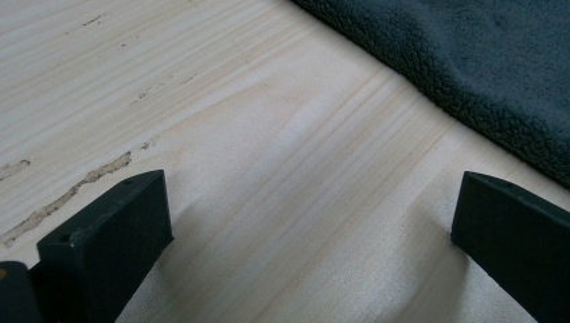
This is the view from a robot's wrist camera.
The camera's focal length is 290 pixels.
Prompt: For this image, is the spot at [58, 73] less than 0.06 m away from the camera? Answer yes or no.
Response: no

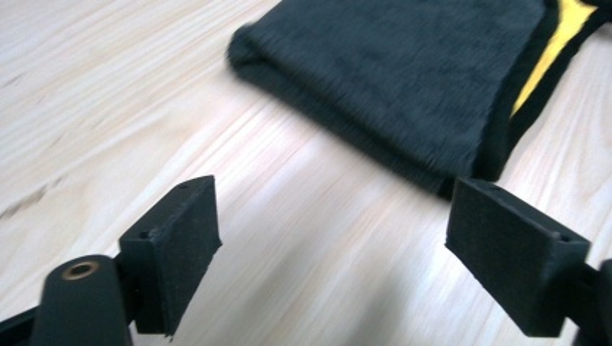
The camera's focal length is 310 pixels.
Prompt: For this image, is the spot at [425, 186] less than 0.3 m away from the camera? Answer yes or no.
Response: yes

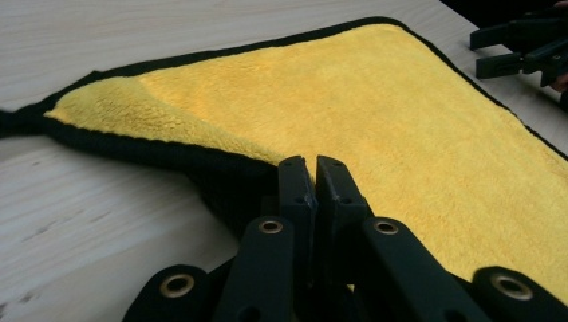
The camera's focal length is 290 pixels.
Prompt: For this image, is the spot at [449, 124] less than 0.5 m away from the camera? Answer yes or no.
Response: yes

